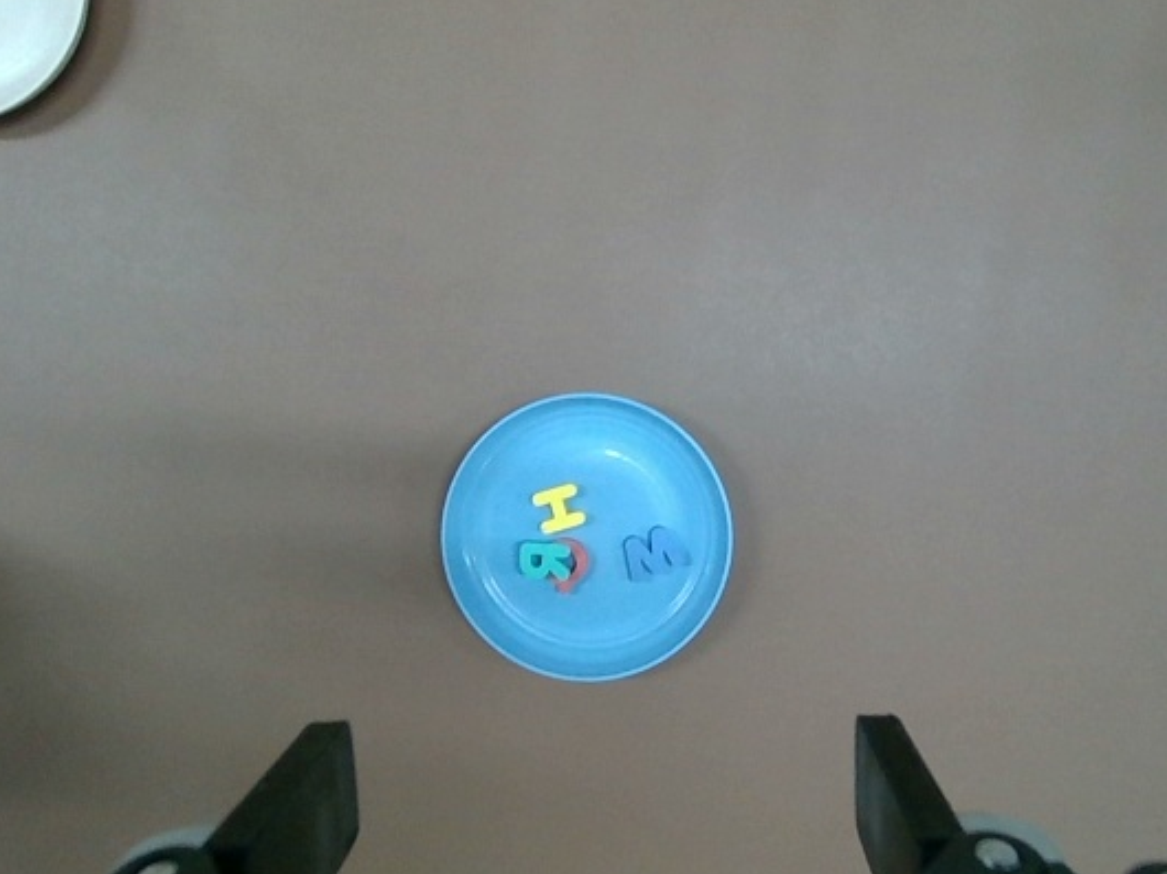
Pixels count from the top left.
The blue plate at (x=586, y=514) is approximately 198 millimeters in width.
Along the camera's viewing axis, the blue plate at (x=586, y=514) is 593 millimeters out.
